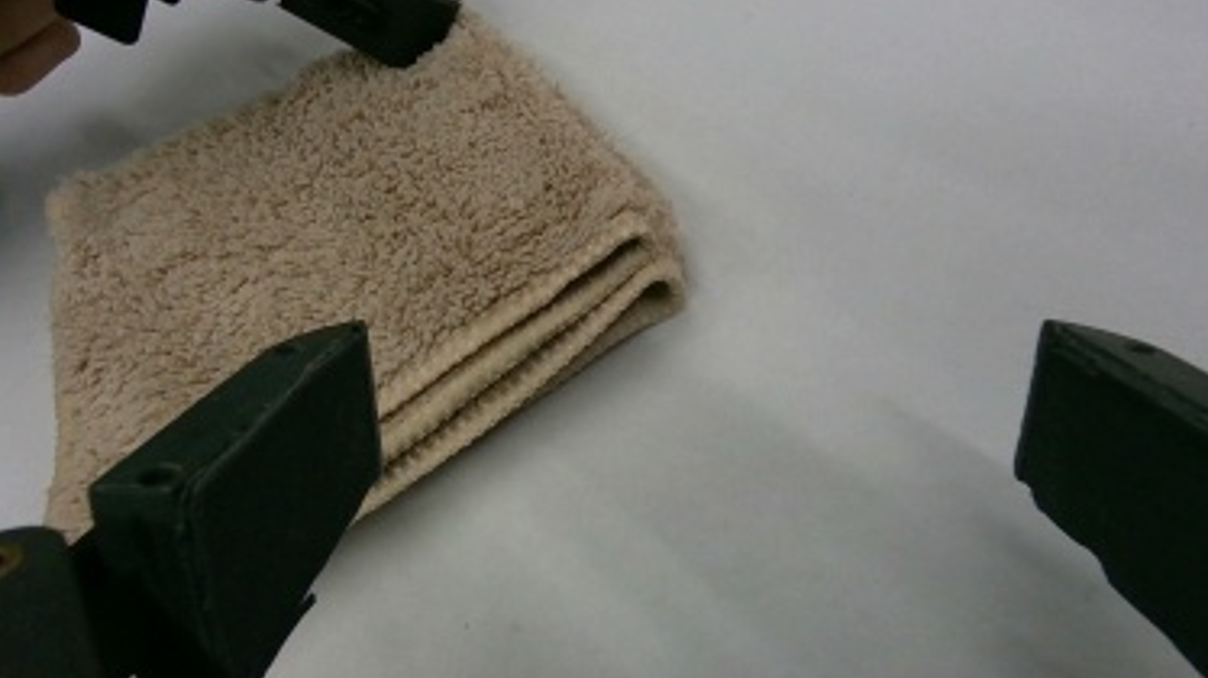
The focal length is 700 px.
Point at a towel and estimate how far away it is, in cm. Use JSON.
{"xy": [353, 237], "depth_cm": 15.6}
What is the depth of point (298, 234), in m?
0.161
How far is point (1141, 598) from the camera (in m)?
0.071
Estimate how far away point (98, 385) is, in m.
0.147
